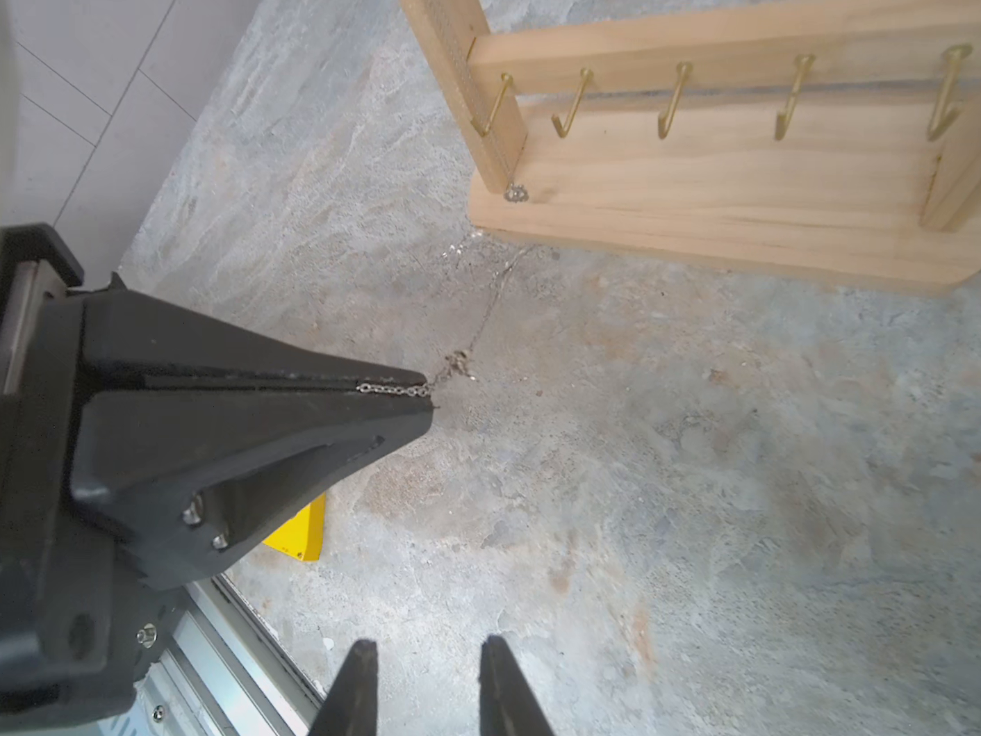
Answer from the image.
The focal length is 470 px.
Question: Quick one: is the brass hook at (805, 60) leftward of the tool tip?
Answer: no

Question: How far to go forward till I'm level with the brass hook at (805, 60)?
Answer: 5.6 inches

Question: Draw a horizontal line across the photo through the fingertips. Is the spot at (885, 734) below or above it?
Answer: below

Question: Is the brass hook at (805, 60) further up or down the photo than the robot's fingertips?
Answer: up

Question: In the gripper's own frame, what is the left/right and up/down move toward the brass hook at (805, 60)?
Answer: right: 5.4 inches / up: 4.4 inches

